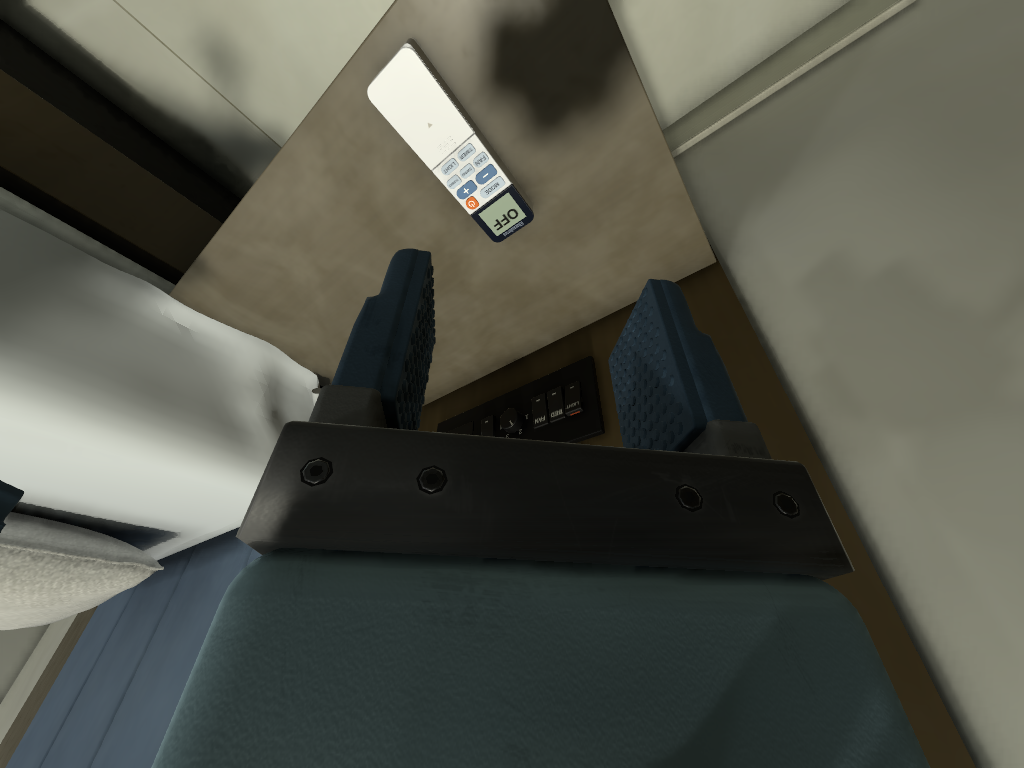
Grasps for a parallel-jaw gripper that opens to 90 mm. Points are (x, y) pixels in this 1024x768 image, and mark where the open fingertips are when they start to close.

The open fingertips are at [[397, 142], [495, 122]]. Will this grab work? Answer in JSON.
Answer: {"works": true}

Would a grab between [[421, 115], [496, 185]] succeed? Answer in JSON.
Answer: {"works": false, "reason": "too_narrow"}

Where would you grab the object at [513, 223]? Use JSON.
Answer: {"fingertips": [[432, 178], [493, 126]]}

